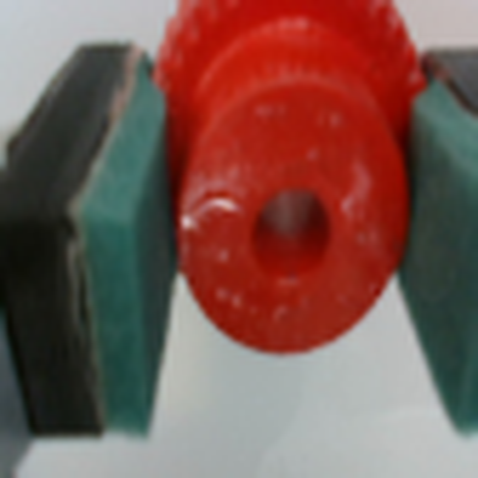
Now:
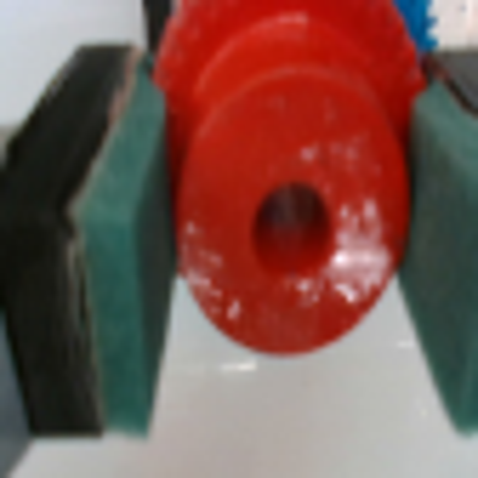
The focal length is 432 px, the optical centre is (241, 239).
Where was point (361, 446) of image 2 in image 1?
out of view
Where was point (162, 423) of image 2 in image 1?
out of view
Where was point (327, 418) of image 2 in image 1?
out of view
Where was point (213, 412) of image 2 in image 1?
out of view
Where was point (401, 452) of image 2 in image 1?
out of view
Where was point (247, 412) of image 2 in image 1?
out of view
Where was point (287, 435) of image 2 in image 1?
out of view
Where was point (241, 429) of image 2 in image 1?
out of view
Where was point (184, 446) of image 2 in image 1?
out of view
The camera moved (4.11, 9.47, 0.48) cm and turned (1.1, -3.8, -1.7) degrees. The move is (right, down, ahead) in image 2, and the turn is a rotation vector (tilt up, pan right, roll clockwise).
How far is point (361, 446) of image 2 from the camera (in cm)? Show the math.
Same point in image 1: out of view, so can't triangulate
Depth by eye ≈ 39.7 cm
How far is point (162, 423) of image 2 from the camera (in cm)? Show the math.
Same point in image 1: out of view, so can't triangulate
Depth by eye ≈ 38.5 cm
